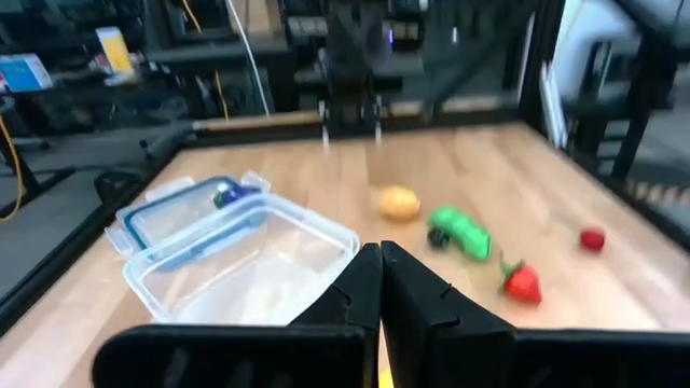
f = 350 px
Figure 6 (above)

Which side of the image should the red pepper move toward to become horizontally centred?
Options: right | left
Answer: left
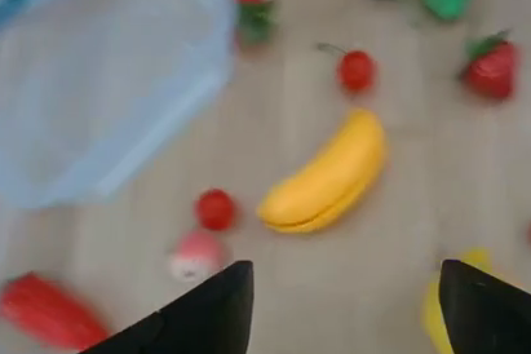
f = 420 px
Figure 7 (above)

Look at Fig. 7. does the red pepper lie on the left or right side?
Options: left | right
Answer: left
